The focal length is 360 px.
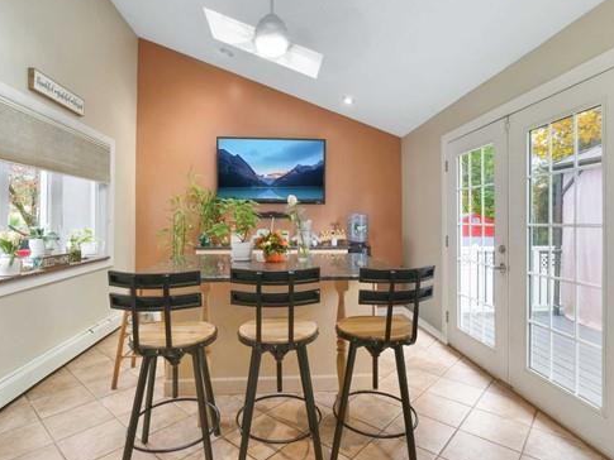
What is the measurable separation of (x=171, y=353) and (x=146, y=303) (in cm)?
25

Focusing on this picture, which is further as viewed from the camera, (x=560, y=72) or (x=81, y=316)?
(x=81, y=316)

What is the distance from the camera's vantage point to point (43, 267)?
2709mm

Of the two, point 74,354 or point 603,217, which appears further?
point 74,354

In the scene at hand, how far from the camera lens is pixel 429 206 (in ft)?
12.9

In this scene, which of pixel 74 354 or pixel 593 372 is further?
pixel 74 354

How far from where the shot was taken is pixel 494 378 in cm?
277

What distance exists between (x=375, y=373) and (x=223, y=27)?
348 centimetres

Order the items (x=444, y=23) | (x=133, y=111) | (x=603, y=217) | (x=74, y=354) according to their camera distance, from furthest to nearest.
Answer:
(x=133, y=111) → (x=74, y=354) → (x=444, y=23) → (x=603, y=217)

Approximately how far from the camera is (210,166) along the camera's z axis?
456 cm

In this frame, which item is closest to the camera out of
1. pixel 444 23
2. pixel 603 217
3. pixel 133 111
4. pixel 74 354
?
pixel 603 217

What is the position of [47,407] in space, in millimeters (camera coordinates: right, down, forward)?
(-1692, 1155, 2288)

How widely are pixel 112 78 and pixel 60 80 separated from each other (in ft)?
3.17

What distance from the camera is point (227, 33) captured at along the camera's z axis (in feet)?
11.9

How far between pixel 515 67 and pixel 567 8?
0.56 metres

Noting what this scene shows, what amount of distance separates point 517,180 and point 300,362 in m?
1.96

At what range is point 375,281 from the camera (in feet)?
5.46

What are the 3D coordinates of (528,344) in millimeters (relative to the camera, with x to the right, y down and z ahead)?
(1472, 762, 2434)

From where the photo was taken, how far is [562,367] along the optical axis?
7.17 ft

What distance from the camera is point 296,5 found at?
2.70 meters

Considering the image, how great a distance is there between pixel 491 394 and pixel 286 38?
2.88 metres

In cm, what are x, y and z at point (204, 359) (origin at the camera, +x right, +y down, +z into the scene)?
(-50, 63, 173)

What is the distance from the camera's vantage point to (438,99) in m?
3.37
